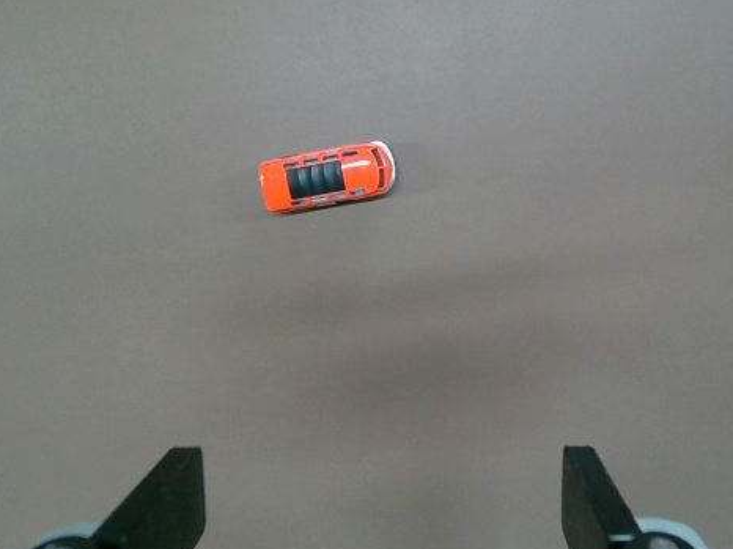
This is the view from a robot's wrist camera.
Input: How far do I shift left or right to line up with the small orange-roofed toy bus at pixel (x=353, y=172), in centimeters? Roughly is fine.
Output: 5 centimeters to the left
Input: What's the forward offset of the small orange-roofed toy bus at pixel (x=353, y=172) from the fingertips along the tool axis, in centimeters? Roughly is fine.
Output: approx. 40 centimeters
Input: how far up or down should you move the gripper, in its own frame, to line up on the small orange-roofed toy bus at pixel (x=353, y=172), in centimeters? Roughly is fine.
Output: 8 centimeters up
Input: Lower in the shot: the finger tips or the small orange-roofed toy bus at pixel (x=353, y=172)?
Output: the finger tips
